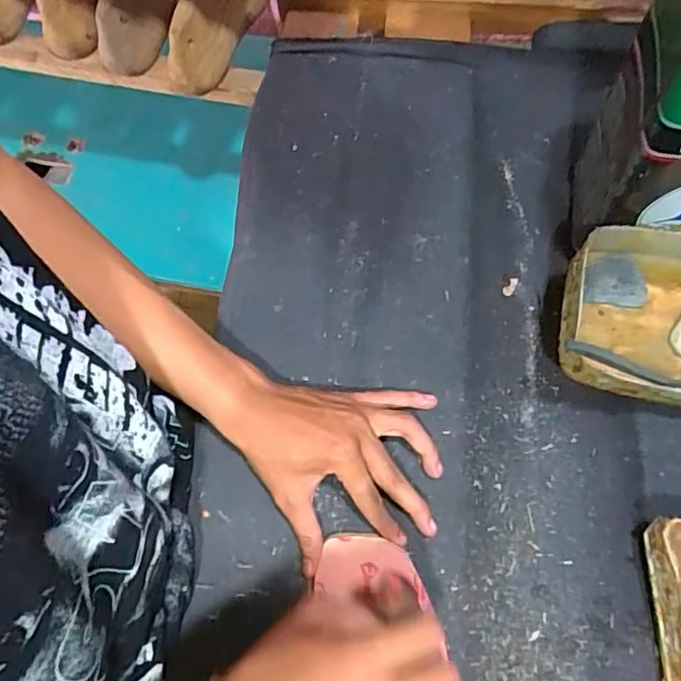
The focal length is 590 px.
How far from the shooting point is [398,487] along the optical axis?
44.4 centimetres

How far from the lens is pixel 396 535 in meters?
0.44

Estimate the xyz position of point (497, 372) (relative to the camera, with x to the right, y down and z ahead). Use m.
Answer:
(0.137, 0.028, 0.514)

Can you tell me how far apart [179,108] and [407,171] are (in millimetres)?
454

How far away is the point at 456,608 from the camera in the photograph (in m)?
0.44

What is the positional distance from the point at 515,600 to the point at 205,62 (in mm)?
579

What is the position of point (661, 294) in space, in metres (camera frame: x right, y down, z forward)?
(0.276, -0.039, 0.503)

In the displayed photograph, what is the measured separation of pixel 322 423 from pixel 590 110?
41.9 cm

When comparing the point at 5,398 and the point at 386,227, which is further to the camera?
the point at 386,227

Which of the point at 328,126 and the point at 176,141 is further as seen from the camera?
the point at 176,141

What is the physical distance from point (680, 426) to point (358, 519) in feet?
0.89

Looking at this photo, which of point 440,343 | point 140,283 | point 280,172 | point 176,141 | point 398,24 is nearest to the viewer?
point 140,283

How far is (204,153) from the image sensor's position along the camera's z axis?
2.942 feet

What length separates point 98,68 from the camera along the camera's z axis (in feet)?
2.15

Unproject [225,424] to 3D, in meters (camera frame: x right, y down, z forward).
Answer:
(-0.084, 0.062, 0.436)

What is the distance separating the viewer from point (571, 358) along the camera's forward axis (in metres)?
0.44

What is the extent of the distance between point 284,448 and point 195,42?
427mm

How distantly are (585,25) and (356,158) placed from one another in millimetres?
291

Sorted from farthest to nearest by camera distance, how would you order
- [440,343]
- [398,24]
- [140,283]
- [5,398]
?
1. [398,24]
2. [440,343]
3. [140,283]
4. [5,398]

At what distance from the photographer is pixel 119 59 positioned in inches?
24.33

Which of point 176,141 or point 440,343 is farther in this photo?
point 176,141

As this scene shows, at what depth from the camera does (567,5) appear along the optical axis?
2.031 ft

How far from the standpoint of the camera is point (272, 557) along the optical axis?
1.478ft
